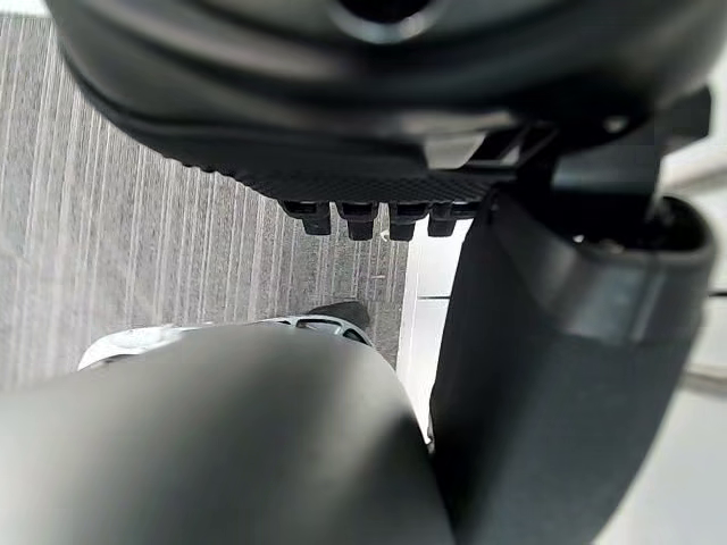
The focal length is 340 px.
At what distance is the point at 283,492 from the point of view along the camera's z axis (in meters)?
0.06

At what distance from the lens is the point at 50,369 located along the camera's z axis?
55.9 cm

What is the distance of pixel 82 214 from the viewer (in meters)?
0.56

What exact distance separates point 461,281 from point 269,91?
45mm

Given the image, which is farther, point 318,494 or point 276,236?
point 276,236

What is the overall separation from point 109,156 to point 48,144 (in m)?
0.10

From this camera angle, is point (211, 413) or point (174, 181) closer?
point (211, 413)

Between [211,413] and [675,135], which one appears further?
[211,413]

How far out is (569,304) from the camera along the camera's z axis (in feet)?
0.14

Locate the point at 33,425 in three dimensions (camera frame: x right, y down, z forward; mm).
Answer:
(-70, 27, 67)

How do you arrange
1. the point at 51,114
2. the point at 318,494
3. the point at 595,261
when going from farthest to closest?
the point at 51,114, the point at 318,494, the point at 595,261

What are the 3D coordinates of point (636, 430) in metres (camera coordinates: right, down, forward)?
(0.036, 0.020, 0.048)

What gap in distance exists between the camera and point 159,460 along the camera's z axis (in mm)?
63

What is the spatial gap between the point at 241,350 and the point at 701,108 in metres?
0.10

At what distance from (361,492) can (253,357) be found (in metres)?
0.04

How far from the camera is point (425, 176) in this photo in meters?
0.07

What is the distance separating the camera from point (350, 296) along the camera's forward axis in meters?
0.62

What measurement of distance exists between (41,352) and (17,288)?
0.11 metres

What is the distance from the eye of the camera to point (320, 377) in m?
0.09

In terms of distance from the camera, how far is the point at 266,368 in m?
0.09

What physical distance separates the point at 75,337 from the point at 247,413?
27.08 inches

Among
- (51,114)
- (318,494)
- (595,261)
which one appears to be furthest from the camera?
(51,114)

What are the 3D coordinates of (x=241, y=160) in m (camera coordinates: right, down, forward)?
(-0.025, -0.023, 0.060)
